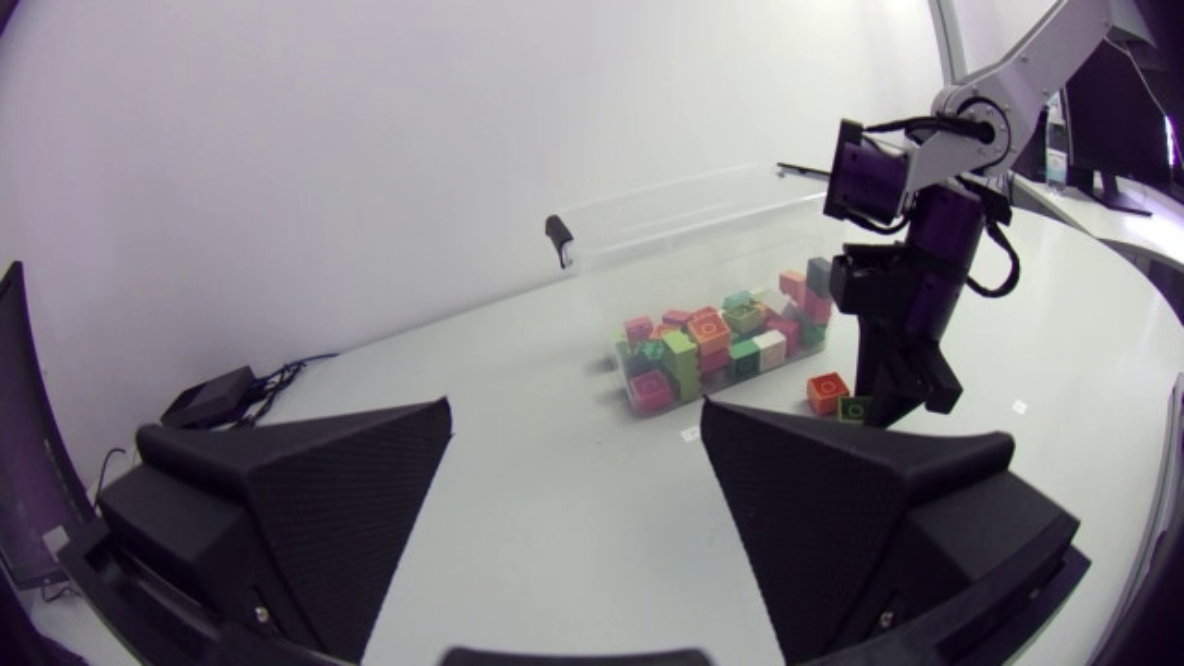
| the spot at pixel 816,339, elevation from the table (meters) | 0.019 |
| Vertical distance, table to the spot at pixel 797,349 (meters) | 0.017 |
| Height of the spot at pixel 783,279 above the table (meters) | 0.105 |
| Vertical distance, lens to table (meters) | 0.270 |
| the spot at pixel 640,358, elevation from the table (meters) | 0.072 |
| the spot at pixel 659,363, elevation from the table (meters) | 0.061 |
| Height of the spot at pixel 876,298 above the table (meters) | 0.136 |
